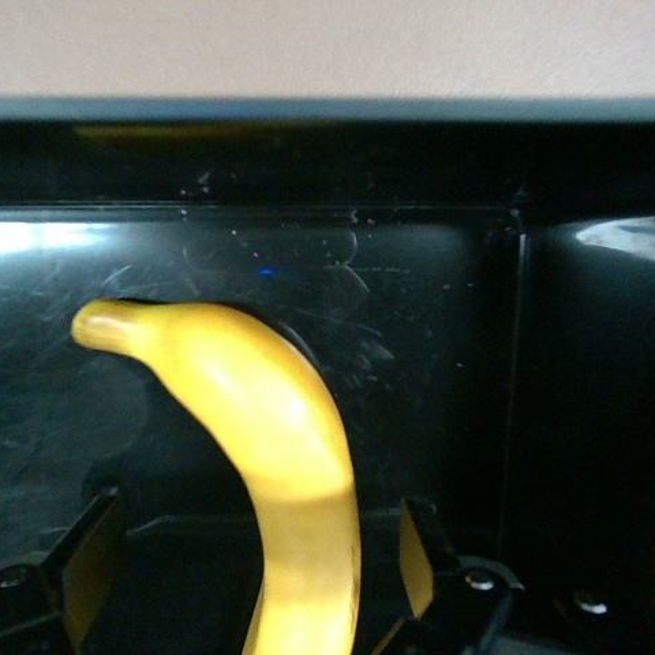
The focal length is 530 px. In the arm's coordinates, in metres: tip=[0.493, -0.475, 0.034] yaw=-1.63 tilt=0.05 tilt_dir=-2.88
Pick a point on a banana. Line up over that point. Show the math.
Banana: at (279, 452)
Spot straight below the gripper: (261, 533)
Gap right in the picture ≈ 0.006 m
Gap up in the picture ≈ 0.029 m
Picture right, in the arm's axes = (cos(yaw), sin(yaw)) = (cos(-1.63), sin(-1.63)) = (-0.059, -0.998)
Picture up, in the arm's axes = (-sin(yaw), cos(yaw)) = (0.998, -0.059)
Move = gap right * picture right + gap up * picture up = 0.006 * (-0.059, -0.998) + 0.029 * (0.998, -0.059) = (0.029, -0.008) m
Goal = tip + move = (0.493, -0.475) + (0.029, -0.008) = (0.522, -0.483) m
Length of the move = sqrt(0.029^2 + (-0.008)^2) = 0.030 m
Already lined up (within 0.02 m)? 0.030 >= 0.02, so no
